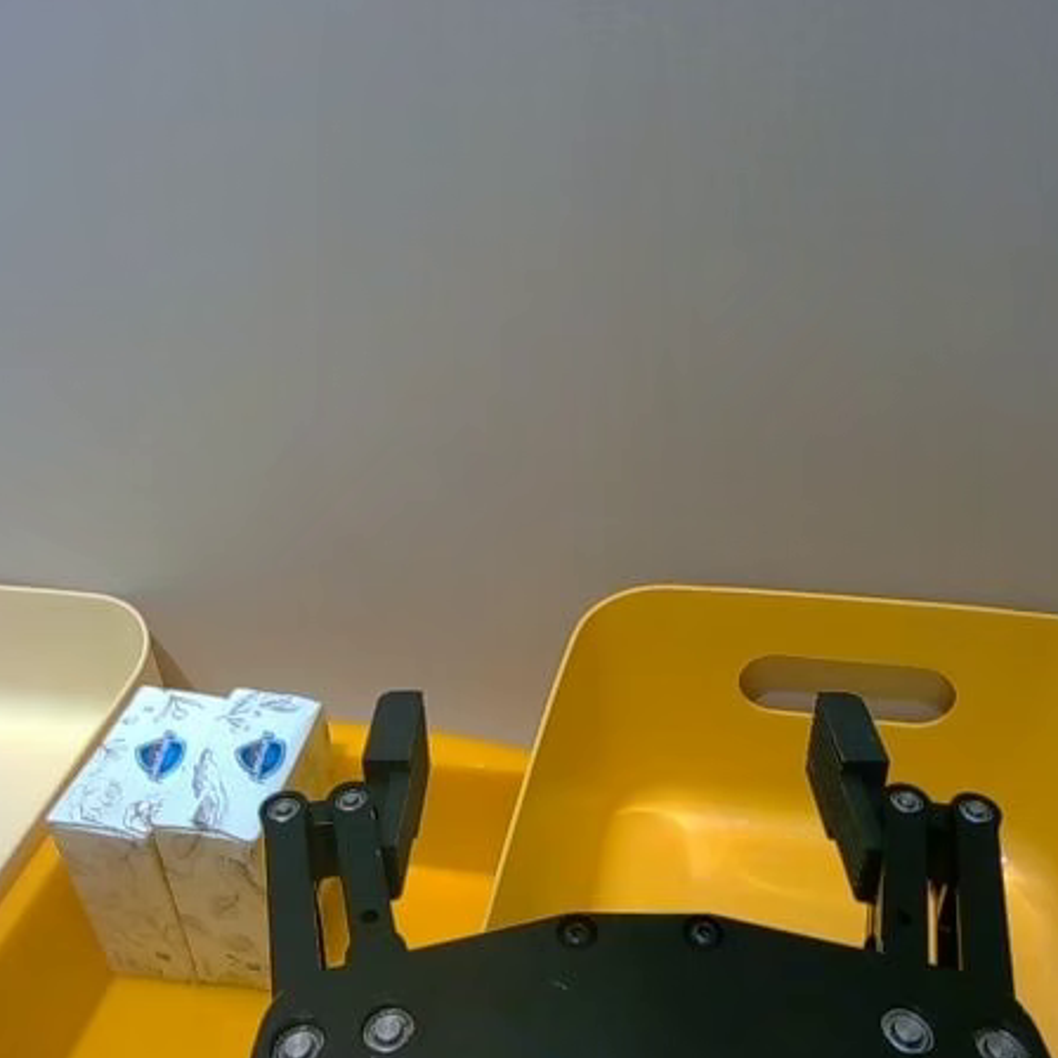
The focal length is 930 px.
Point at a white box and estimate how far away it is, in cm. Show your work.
Position in the image: (268, 747)
Opposite edges: (194, 961), (276, 695)
Span in the image = √((276 - 194)² + (961 - 695)²) = 278 px
Actual span ≈ 10.3 cm
Depth = focal length · actual span / span in the image = 930 · 10.3 / 278 = 34.5 cm
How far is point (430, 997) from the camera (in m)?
0.114
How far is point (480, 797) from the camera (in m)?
0.354
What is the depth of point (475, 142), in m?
0.268
